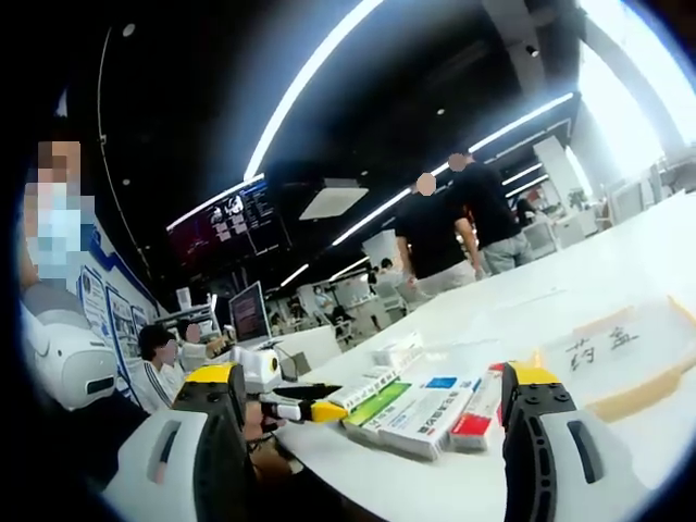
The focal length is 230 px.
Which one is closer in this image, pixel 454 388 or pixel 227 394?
pixel 227 394

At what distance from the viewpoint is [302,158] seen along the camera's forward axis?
8.779ft

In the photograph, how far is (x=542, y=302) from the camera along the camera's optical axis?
17.53 inches

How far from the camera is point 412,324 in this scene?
881 mm

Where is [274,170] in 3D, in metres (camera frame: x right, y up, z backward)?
(-1.258, 1.245, -2.665)

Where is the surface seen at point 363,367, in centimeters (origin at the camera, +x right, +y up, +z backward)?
(-1.7, -28.0, -58.5)

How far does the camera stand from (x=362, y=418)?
0.268 m

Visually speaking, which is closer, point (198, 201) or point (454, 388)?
point (454, 388)

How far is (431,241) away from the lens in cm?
155.4

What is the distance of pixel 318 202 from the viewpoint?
3.519 metres

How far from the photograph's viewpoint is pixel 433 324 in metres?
0.753

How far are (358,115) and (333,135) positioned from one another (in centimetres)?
39.8

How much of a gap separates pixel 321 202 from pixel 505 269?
2.904 metres

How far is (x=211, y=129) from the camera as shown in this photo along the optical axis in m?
1.553

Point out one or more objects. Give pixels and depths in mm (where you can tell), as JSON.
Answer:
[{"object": "seated person", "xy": [163, 359]}, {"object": "table", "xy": [511, 315], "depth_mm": 482}, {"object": "pale storage tray", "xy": [636, 393]}]

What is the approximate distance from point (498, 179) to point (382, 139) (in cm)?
191.6

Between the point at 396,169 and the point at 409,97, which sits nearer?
the point at 409,97
